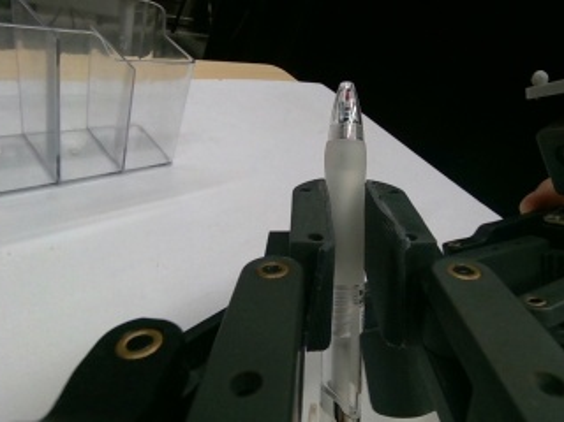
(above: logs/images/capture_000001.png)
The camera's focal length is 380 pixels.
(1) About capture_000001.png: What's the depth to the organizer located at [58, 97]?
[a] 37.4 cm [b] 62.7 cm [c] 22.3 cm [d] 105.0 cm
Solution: c
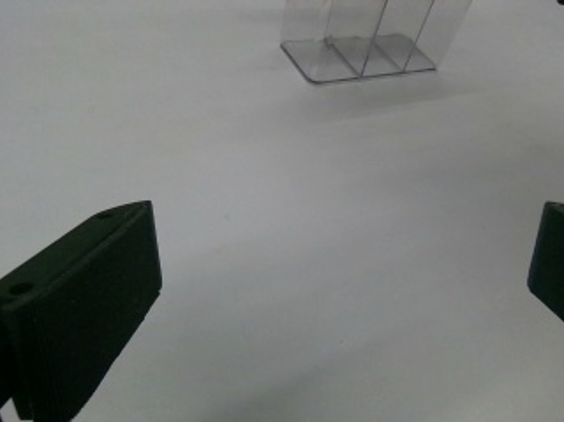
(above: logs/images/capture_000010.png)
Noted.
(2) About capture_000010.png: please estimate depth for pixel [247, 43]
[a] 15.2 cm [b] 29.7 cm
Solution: b
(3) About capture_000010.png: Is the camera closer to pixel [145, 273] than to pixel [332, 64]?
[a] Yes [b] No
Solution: a
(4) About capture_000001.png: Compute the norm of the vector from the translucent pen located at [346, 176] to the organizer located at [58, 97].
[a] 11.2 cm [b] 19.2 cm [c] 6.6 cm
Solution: b
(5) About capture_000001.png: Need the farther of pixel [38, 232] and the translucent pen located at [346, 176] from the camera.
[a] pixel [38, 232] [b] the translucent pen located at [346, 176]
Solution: a
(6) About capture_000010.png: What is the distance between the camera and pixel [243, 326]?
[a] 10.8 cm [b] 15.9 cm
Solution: b
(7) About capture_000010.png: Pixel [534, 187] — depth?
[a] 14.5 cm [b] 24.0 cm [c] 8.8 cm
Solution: b
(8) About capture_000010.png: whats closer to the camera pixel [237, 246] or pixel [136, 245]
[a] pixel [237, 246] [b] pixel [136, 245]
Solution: b
